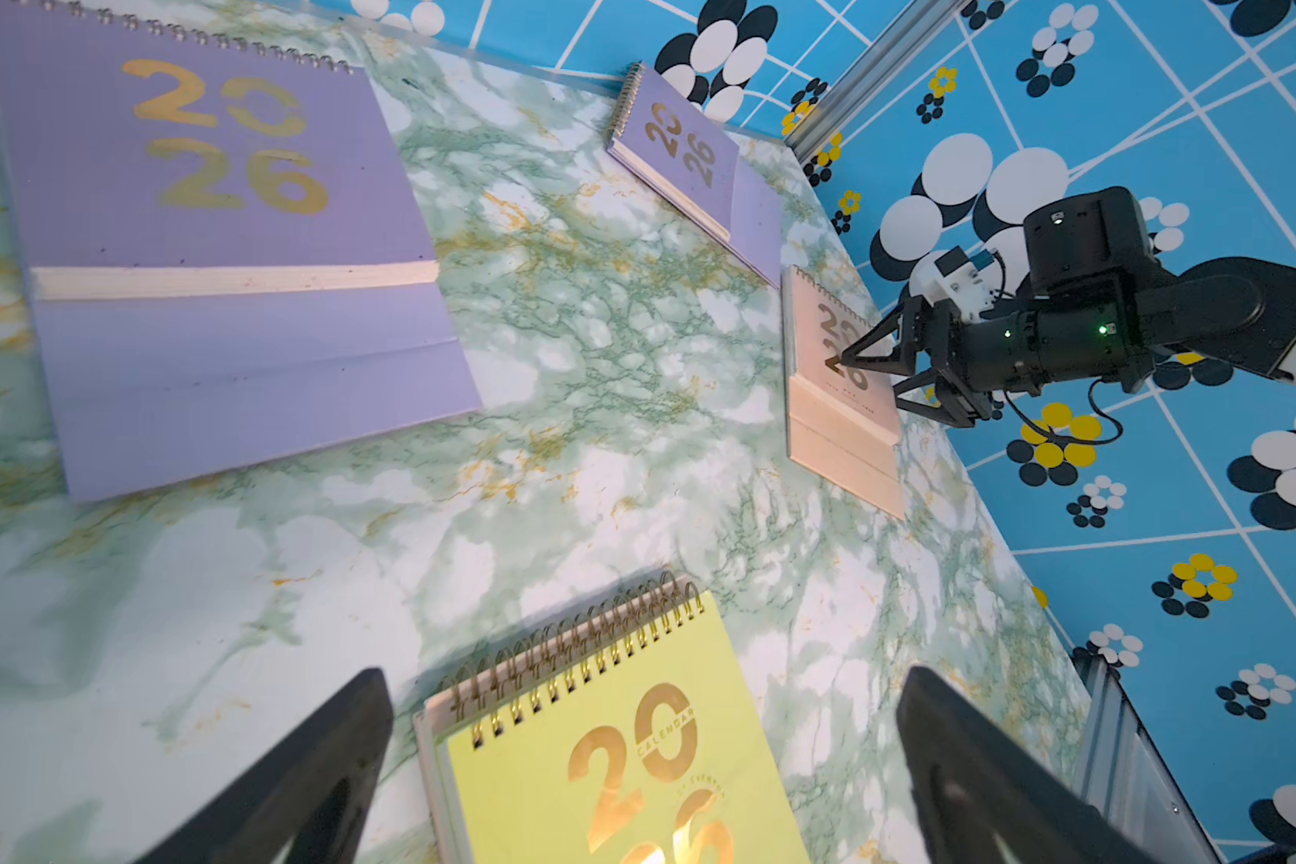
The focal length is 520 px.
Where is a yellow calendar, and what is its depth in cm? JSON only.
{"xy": [602, 775], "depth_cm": 21.9}
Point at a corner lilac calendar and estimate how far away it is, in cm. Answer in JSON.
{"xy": [205, 163], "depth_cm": 23.5}
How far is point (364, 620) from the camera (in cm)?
21.5
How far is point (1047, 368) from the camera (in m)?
0.40
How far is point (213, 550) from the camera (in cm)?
19.6
